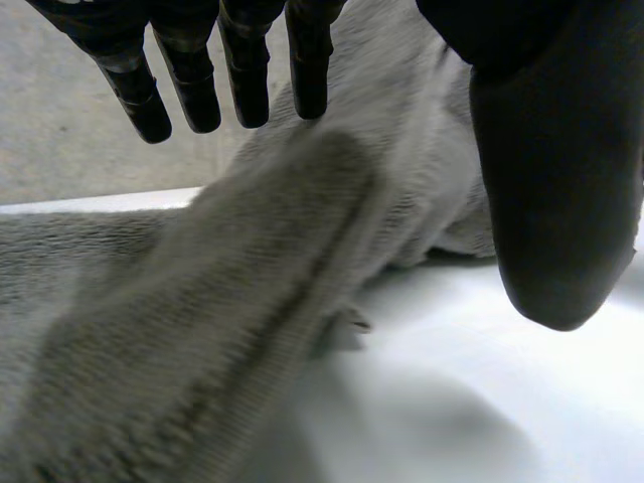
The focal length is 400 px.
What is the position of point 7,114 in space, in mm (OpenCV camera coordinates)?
(-425, -176, 528)

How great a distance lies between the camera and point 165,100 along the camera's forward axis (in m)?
0.587

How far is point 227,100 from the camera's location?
24.21 inches

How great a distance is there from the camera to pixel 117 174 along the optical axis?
0.593m

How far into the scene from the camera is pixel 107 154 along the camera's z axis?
0.581m

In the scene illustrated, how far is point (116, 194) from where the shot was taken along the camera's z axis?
59.8 centimetres

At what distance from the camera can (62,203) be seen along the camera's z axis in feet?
1.806

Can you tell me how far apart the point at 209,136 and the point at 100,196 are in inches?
7.38

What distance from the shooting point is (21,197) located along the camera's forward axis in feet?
1.828

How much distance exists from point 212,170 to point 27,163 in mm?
253

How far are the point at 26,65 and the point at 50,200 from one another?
7.11 inches

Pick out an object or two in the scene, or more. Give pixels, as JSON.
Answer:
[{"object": "towel", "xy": [251, 302]}]

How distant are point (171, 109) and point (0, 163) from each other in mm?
241

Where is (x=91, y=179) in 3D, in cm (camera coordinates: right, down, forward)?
(-34.4, -9.7, 58.2)

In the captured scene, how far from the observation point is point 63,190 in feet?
1.881
